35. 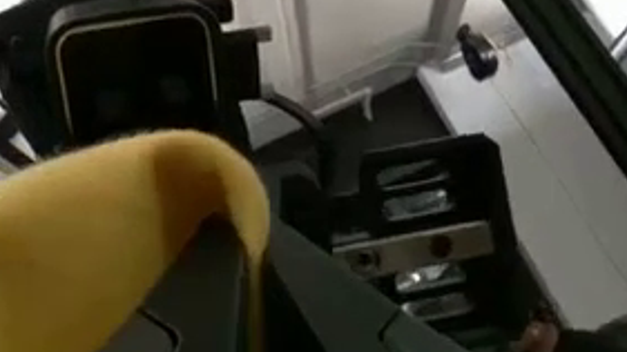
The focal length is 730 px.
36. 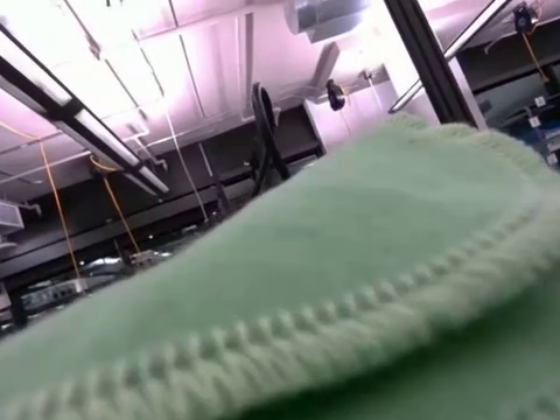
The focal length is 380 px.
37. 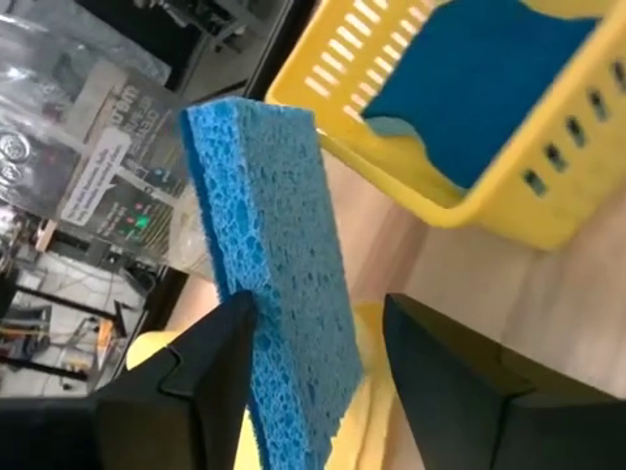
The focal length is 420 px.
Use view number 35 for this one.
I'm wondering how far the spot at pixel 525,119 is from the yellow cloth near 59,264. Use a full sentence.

The 3D distance between the yellow cloth near 59,264 and the spot at pixel 525,119 comes to 4789 mm.

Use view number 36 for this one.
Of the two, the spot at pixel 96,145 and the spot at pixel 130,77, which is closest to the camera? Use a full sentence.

Of the spot at pixel 96,145 and the spot at pixel 130,77, nearest the camera position is the spot at pixel 96,145.

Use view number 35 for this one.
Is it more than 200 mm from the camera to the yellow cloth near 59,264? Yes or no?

No.

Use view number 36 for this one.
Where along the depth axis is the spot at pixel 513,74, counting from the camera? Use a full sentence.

The camera's distance to the spot at pixel 513,74 comes out to 4684 mm.

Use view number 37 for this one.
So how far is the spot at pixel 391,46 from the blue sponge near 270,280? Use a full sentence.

The actual distance between the spot at pixel 391,46 and the blue sponge near 270,280 is close to 154 mm.

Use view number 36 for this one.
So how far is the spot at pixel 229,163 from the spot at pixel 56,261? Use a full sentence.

The spot at pixel 229,163 and the spot at pixel 56,261 sit about 2319 mm from each other.

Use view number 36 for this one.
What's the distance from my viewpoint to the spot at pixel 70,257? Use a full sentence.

Measured from the camera, the spot at pixel 70,257 is 4360 mm away.

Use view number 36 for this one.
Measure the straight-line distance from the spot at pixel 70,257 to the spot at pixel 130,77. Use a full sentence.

The vector from the spot at pixel 70,257 to the spot at pixel 130,77 has a length of 2299 mm.

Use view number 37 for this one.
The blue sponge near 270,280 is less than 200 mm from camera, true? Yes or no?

Yes.

